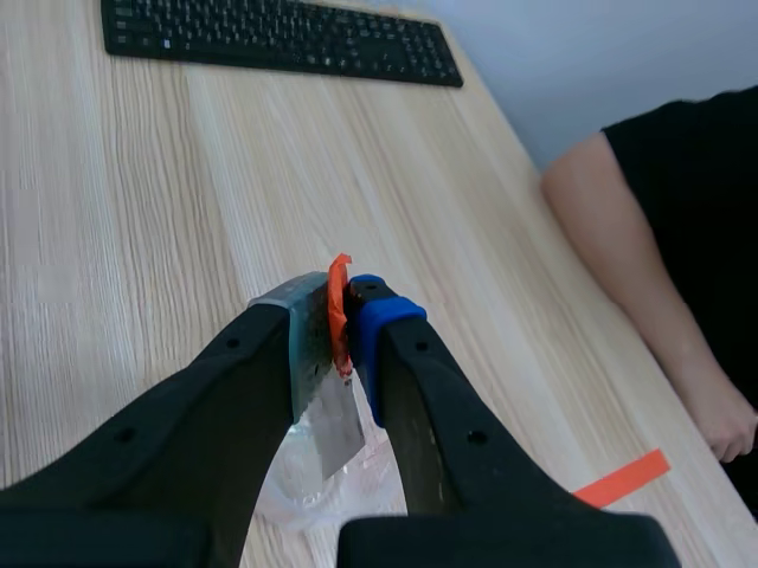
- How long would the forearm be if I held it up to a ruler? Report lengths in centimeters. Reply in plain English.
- The true length of the forearm, not its pixel size, is 28.8 cm.
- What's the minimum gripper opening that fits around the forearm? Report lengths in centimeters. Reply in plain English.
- In reality, the forearm is 7.0 cm wide.
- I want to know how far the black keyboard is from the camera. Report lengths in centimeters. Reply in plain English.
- The black keyboard appears at a camera distance of 52.5 cm.
